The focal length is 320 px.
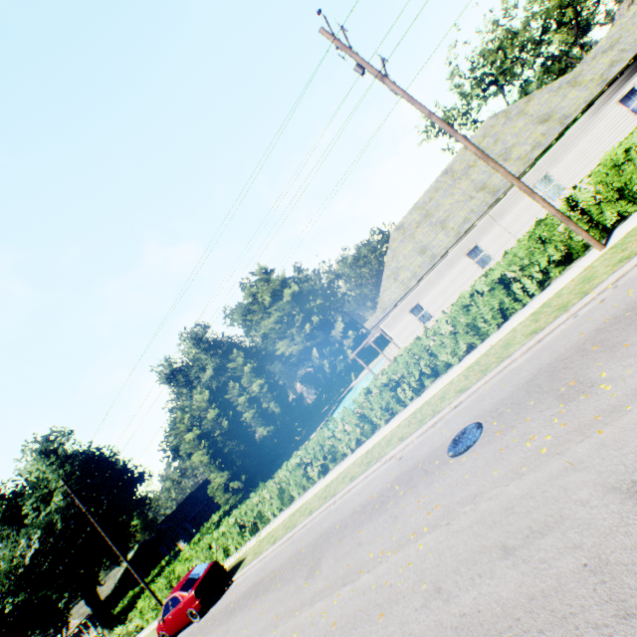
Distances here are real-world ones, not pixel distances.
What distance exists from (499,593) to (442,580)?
3.65ft

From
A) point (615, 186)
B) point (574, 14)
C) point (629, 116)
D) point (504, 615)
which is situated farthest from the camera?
point (574, 14)

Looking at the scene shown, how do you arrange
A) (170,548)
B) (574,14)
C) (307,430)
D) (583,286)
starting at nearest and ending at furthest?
(583,286)
(574,14)
(307,430)
(170,548)

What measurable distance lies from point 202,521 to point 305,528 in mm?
43461

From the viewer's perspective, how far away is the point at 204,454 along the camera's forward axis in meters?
34.2

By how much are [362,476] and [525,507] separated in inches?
289

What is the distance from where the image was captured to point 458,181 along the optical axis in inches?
871

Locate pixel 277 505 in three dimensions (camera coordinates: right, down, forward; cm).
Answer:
(-222, 1002, 1709)

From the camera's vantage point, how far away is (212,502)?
43.5 m

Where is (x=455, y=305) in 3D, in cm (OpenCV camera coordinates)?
(522, -51, 1215)

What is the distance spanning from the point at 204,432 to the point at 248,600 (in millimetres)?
25998

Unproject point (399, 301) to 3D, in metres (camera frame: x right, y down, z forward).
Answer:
(5.57, -1.20, 21.86)

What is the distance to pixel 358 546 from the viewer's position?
779cm

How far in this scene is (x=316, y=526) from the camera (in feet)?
37.8

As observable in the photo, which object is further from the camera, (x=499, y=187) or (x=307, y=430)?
(x=307, y=430)

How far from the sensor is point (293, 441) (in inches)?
1662

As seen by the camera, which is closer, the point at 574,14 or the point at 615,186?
the point at 615,186

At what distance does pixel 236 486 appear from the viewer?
107 feet

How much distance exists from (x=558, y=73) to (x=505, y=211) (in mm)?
28314

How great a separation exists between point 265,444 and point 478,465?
115ft

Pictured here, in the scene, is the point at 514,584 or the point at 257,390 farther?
the point at 257,390

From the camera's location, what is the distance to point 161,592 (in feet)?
74.4

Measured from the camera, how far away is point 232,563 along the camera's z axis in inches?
681
